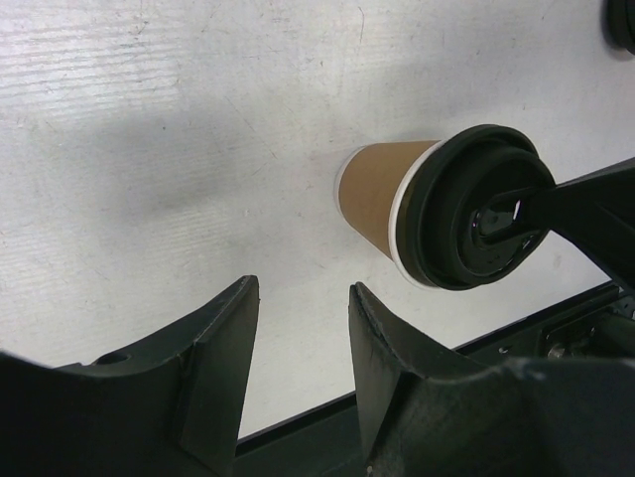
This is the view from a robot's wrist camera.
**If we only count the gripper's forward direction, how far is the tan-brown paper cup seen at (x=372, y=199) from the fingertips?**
Approximately 7.8 centimeters.

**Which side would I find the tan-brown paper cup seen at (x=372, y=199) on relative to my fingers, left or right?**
Right.

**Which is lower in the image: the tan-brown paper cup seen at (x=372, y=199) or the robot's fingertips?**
The robot's fingertips.

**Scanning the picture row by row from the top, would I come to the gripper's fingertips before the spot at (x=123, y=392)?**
Yes.

